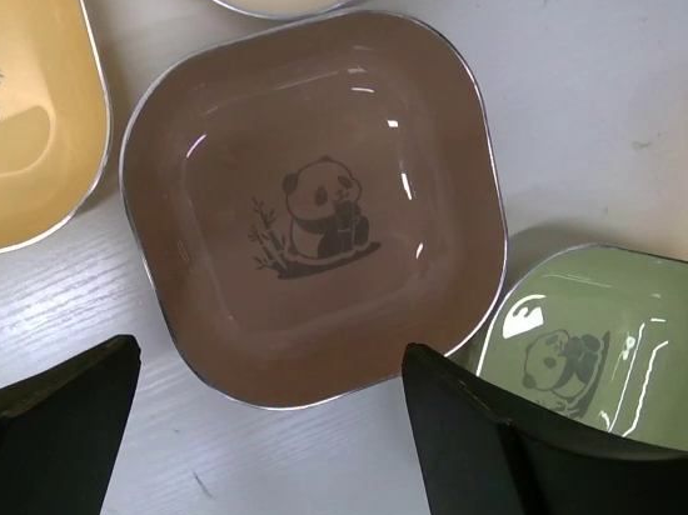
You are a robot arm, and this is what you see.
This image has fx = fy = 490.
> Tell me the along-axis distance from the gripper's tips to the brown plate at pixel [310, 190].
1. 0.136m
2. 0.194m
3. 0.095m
3.
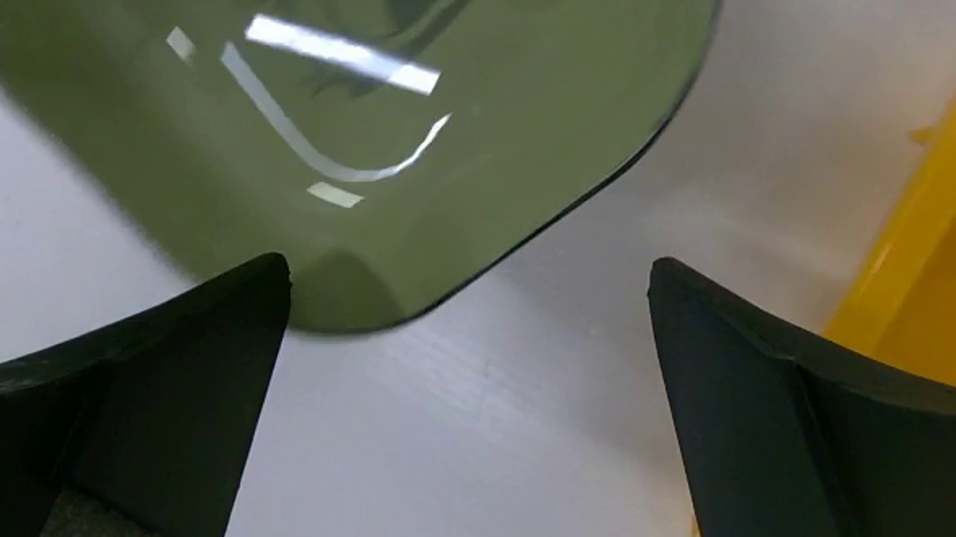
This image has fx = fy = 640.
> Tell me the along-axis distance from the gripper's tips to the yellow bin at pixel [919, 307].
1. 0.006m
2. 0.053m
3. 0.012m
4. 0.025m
4.
